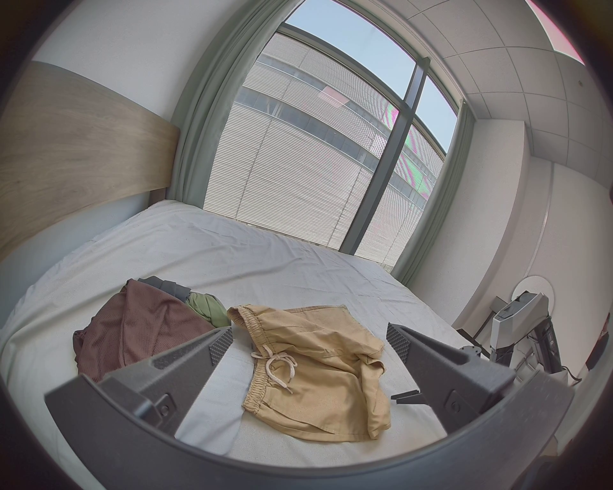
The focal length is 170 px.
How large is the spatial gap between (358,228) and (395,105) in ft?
4.352

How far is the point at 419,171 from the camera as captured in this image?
1570mm

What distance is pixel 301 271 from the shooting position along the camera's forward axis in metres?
0.793

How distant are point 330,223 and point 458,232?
1.517 meters

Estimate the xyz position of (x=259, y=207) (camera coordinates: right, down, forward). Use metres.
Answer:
(-0.361, -0.289, 1.221)

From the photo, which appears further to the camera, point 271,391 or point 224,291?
point 224,291

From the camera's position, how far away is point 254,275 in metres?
0.597

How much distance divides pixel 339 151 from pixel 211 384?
149.4cm

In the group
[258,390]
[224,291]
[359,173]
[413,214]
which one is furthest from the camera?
[413,214]

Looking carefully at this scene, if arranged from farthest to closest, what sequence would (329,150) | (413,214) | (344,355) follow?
(413,214) > (329,150) > (344,355)

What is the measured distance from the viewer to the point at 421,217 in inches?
64.89

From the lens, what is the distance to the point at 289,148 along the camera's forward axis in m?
1.102

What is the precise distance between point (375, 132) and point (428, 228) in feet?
3.968

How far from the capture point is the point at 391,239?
176.0 cm

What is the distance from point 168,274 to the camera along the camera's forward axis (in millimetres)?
383

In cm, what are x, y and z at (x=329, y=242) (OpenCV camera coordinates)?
(21.8, -3.1, 155.7)

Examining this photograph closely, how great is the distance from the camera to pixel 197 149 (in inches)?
32.28

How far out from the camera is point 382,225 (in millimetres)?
1635

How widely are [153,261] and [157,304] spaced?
22.9 centimetres

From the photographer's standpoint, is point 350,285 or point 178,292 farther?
point 350,285

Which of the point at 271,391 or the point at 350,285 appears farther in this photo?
the point at 350,285

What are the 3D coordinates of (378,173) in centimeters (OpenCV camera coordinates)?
(66.6, -66.3, 137.7)

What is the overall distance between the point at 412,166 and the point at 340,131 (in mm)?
961
